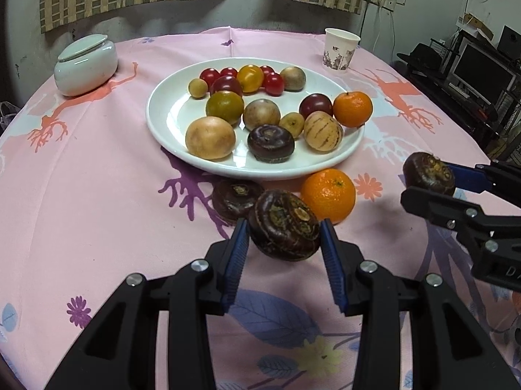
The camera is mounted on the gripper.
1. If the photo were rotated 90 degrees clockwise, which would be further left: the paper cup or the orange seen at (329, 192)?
the orange
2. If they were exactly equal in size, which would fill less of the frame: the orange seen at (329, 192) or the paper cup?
the paper cup
